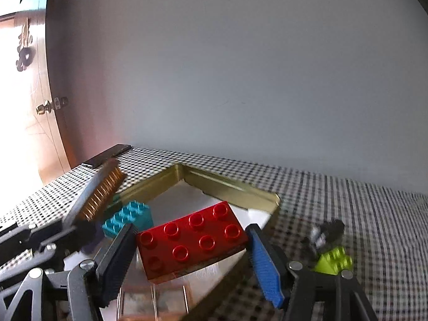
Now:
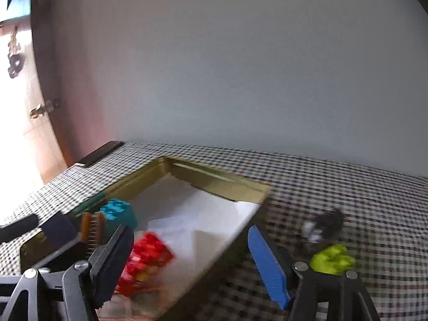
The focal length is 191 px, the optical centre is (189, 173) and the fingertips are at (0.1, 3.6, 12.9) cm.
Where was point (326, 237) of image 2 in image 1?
[329, 241]
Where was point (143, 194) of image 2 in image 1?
[157, 199]
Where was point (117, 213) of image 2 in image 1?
[136, 214]
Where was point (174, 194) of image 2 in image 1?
[188, 199]
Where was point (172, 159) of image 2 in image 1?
[187, 166]
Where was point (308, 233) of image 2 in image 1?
[315, 238]
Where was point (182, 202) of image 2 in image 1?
[196, 208]
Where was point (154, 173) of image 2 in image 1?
[169, 179]
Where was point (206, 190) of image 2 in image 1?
[217, 197]
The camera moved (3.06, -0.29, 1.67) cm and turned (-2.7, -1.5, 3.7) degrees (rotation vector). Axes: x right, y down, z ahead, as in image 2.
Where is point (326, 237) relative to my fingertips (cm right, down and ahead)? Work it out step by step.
Same point in image 1: (329, 241)
Lens distortion: too large to triangulate
Estimated depth ≈ 13.7 cm
Right of the camera ≈ 12.8 cm
Down from the camera ≈ 5.9 cm
Offset = (right, down, depth) − fingertips = (12.8, 5.9, 13.7) − (0.1, 3.6, 12.9) = (12.7, 2.3, 0.8) cm
Would closing now pinch that exact spot? no
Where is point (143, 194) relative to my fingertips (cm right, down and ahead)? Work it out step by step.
Same point in image 1: (157, 199)
Lens distortion: small
With the camera's turn undone = (157, 199) rotated by (2.7, 1.5, -3.7) degrees = (164, 192)
Parallax in x = 164 − 143 = 21 px
Pixels from centre = 164 − 189 = -25 px
Depth = (focal length × move right − pixels from centre × move ahead) ÷ parallax = (191 × 3.06 − (-25) × 1.67) ÷ 21 = (584.46 − (-41.75)) ÷ 21 = 626.21 ÷ 21 = 29.8 cm
Right of the camera ≈ -7.4 cm
Down from the camera ≈ 3.3 cm
Offset = (right, down, depth) − fingertips = (-7.4, 3.3, 29.8) − (0.1, 3.6, 12.9) = (-7.5, -0.3, 16.9) cm
Would closing now pinch that exact spot? no
